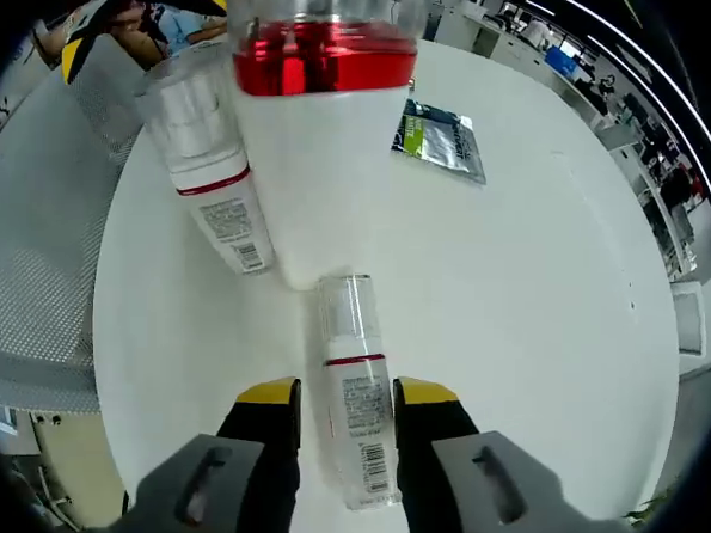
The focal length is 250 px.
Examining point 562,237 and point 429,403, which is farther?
point 562,237

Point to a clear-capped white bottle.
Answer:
(355, 393)

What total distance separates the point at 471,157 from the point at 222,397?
0.926 feet

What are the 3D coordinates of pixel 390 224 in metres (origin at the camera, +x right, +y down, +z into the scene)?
(0.024, -0.029, 0.170)

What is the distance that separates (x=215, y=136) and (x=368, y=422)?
0.120m

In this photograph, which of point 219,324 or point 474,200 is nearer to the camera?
point 219,324

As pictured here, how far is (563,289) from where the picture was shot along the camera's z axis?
0.172m

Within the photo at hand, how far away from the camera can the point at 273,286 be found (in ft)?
0.466

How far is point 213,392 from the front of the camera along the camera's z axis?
0.368ft

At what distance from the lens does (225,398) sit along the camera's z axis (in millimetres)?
112

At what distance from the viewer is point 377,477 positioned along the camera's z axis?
0.082 metres

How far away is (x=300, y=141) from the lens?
51mm

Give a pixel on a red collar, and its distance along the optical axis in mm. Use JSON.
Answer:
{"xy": [325, 61], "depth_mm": 34}

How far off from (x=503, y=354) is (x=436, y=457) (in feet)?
0.413

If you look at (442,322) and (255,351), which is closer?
(255,351)

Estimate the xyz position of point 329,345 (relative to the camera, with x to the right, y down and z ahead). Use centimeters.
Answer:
(-1.2, 3.7, 11.2)

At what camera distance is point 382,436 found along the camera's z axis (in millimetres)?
92

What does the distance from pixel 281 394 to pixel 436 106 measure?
0.323 m

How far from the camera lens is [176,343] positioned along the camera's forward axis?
119 mm
